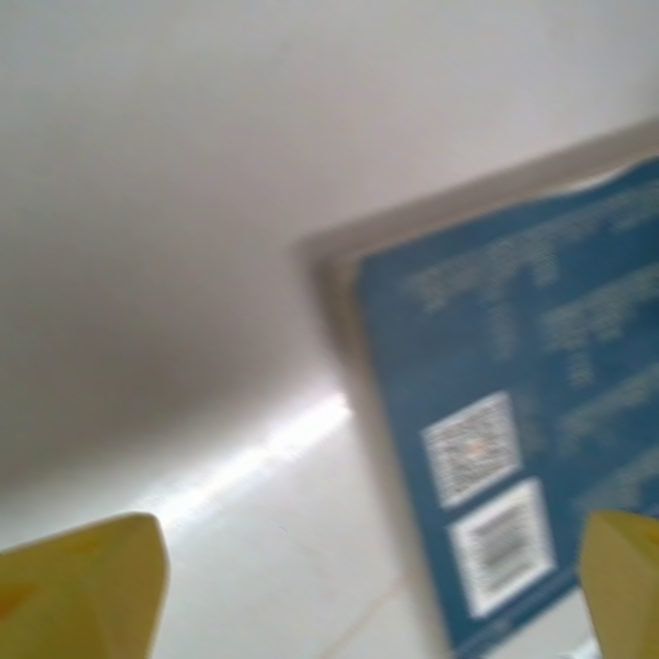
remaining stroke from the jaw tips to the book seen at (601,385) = 89 millimetres.
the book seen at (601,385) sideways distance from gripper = Right: 73 millimetres.
